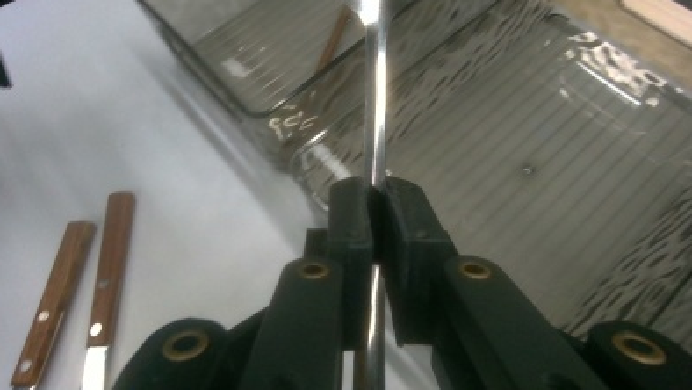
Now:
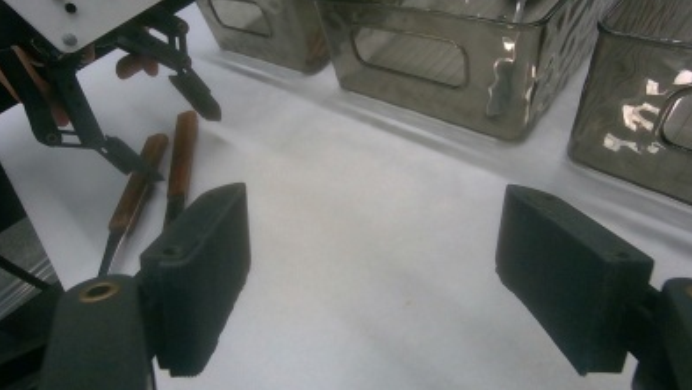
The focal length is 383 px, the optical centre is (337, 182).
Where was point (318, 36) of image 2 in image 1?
[301, 141]
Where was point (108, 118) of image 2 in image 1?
[19, 146]
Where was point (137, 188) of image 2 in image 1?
[51, 321]
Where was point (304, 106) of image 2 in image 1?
[267, 232]
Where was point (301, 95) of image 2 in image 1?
[266, 209]
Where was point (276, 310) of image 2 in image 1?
out of view
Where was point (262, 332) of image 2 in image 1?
out of view
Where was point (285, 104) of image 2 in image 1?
[245, 218]
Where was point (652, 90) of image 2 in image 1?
out of view
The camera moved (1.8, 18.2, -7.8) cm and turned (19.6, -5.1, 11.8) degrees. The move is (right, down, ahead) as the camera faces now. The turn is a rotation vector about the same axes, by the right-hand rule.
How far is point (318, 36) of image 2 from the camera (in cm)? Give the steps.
In image 1: (301, 141)
Lens distortion: small
With the camera's turn undone = (301, 141) rotated by (-19.6, 5.1, -11.8) degrees = (341, 278)
Shift in y = 278 - 36 = 242 px
Pixels from centre = 278 - 182 = 96 px
Depth = (focal length · move down - pixels from centre · move ahead) / shift = (383 · 18.2 - 96 · (-7.8)) / 242 = (6970.6 - (-748.8)) / 242 = 7719.4 / 242 = 31.9 cm
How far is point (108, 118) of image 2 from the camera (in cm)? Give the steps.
In image 1: (19, 146)
Lens distortion: small
With the camera's turn undone = (19, 146) rotated by (-19.6, 5.1, -11.8) degrees = (70, 339)
Shift in y = 339 - 118 = 221 px
Pixels from centre = 339 - 182 = 157 px
Depth = (focal length · move down - pixels from centre · move ahead) / shift = (383 · 18.2 - 157 · (-7.8)) / 221 = (6970.6 - (-1224.6)) / 221 = 8195.2 / 221 = 37.1 cm
